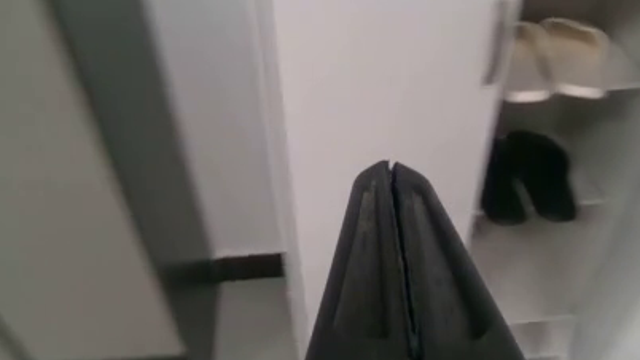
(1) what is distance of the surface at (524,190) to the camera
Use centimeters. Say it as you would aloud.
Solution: Seventy-nine centimetres
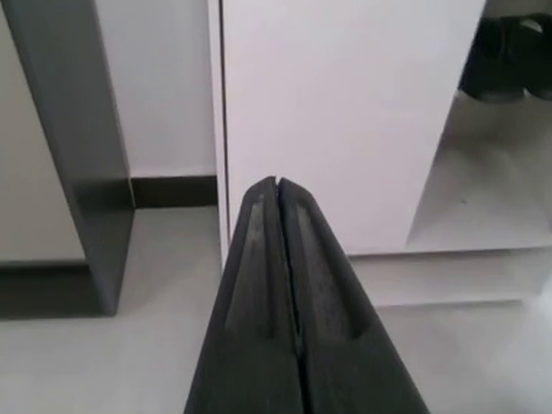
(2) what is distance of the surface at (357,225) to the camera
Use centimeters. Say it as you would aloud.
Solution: Sixty-two centimetres
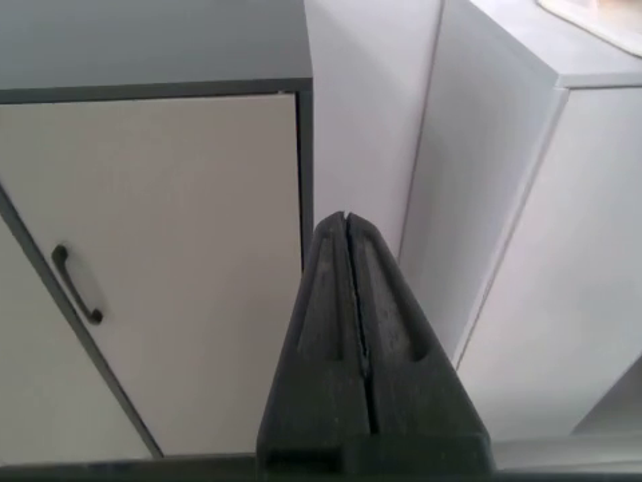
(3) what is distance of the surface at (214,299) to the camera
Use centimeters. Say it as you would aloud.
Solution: Forty-two centimetres
